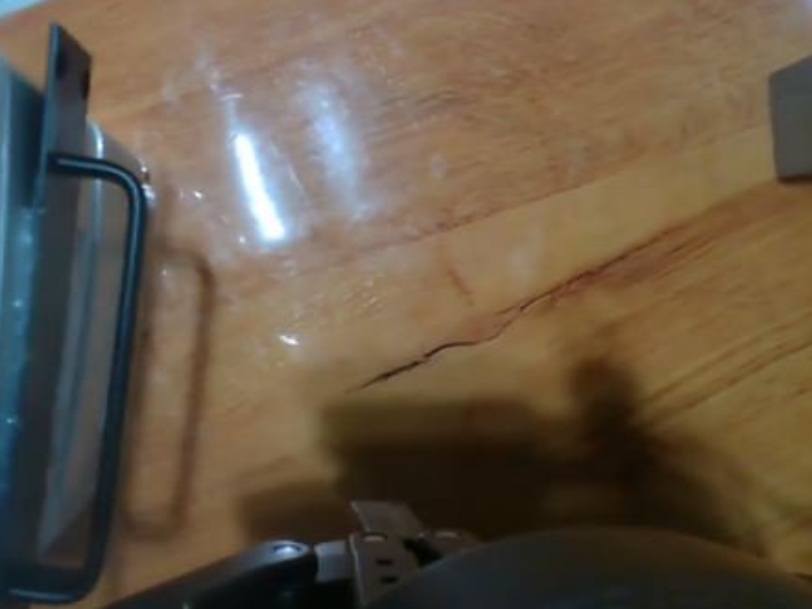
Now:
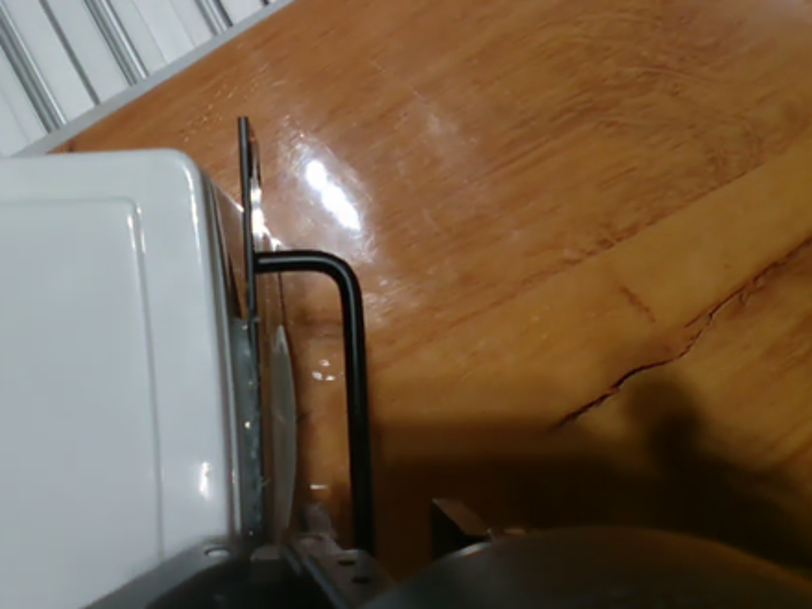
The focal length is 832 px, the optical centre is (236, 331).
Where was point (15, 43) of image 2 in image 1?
out of view
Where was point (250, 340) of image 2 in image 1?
[32, 229]
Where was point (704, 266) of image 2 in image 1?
[525, 263]
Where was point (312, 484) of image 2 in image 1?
[142, 400]
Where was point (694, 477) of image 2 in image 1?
[480, 450]
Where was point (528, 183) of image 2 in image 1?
[386, 158]
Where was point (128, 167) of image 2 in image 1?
out of view
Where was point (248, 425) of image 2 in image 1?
[14, 303]
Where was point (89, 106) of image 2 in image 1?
out of view
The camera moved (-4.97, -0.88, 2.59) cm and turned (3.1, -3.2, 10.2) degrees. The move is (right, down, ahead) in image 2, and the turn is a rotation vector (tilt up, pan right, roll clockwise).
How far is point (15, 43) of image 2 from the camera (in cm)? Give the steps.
In image 1: out of view, so can't triangulate
Depth: about 40.0 cm
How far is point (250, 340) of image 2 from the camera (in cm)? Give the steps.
In image 1: (32, 229)
Lens distortion: small
Corrected for the turn = (32, 229) rotated by (-3.1, 3.2, -10.2) degrees = (71, 308)
Disparity in x = 71 - 250 = -179 px
Pixels from centre = 71 - 236 = -165 px
Depth = (focal length * move right - pixels from centre * move ahead) / disparity = (832 * (-4.97) - (-165) * 2.59) / (-179) = (-4135.04 - (-427.35)) / (-179) = -3707.69 / (-179) = 20.7 cm
